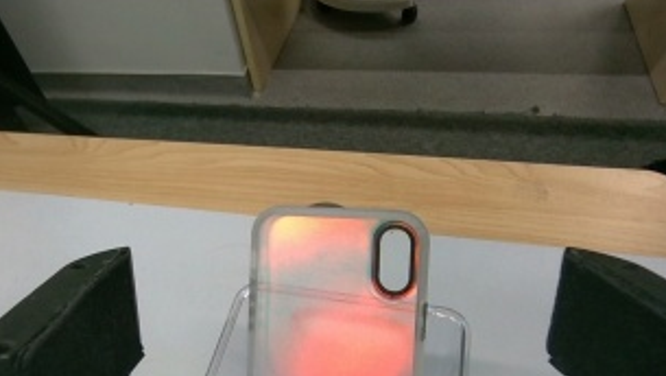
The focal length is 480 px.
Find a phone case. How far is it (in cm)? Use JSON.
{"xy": [337, 274], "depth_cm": 19.9}
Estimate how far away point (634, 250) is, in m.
0.306
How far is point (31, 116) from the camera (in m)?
1.515
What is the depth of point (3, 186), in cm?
43.9
